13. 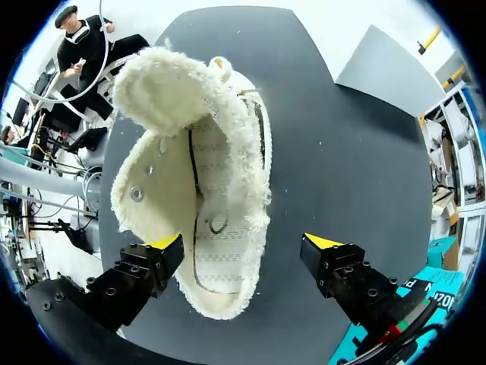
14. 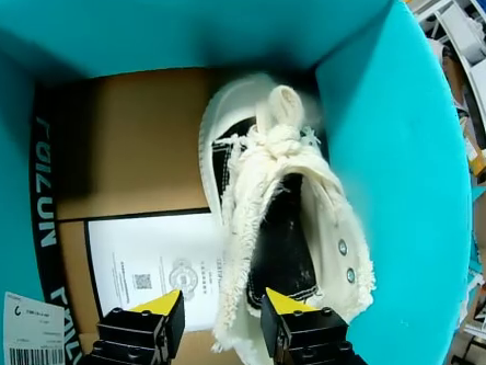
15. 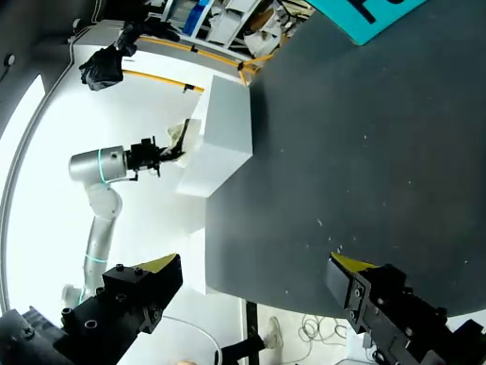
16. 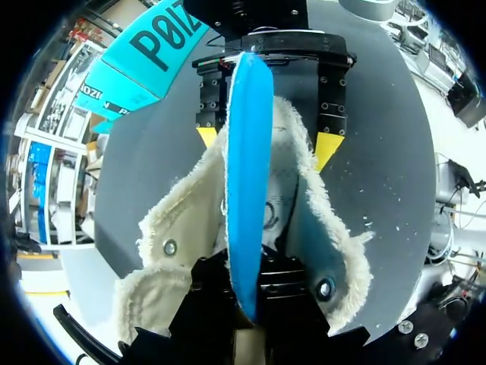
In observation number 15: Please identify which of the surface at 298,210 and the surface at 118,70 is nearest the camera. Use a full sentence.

Of the two, the surface at 298,210 and the surface at 118,70, the one nearest the camera is the surface at 298,210.

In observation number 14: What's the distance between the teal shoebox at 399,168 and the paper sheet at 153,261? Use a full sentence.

The vector from the teal shoebox at 399,168 to the paper sheet at 153,261 has a length of 0.205 m.

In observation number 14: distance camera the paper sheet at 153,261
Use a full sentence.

The depth of the paper sheet at 153,261 is 0.180 m.

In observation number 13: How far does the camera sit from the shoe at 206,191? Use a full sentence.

The shoe at 206,191 has a depth from the camera of 0.166 m.

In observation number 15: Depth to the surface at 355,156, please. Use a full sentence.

Relative to the camera, the surface at 355,156 sits at a depth of 0.251 m.

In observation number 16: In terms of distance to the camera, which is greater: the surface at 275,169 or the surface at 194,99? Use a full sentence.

Of the pair the surface at 275,169 and the surface at 194,99, the one farther out is the surface at 194,99.

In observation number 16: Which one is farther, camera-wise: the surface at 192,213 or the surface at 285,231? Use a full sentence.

Looking at the surface at 192,213 and the surface at 285,231, the one further back is the surface at 285,231.

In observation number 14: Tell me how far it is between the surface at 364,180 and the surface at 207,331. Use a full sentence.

From the surface at 364,180 to the surface at 207,331 it is 0.190 m.

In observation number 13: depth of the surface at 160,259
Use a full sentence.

The distance between the lens and the surface at 160,259 is 0.073 m.

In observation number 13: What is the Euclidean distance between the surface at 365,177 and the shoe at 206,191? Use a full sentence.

Going straight from the surface at 365,177 to the shoe at 206,191 covers 0.210 m.

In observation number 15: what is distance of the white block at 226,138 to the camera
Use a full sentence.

The white block at 226,138 is at a depth of 0.517 m.

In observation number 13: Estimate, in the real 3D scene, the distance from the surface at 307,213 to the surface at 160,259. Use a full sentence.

Measured point to point, the surface at 307,213 and the surface at 160,259 are 0.153 m apart.

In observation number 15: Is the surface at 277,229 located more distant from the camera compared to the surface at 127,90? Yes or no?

No.

